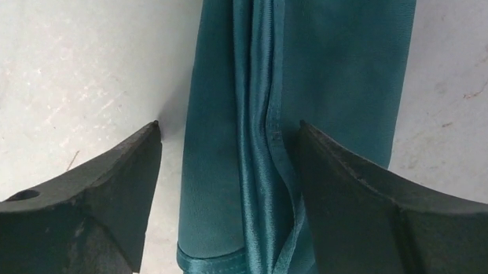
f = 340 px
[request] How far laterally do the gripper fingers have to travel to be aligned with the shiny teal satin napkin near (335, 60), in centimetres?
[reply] 4.9 centimetres right
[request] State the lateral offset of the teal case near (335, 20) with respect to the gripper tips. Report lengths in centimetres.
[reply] 4.7 centimetres right
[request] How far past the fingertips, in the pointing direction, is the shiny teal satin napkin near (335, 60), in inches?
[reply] 1.0 inches
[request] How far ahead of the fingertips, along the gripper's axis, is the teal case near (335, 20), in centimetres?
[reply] 3.6 centimetres
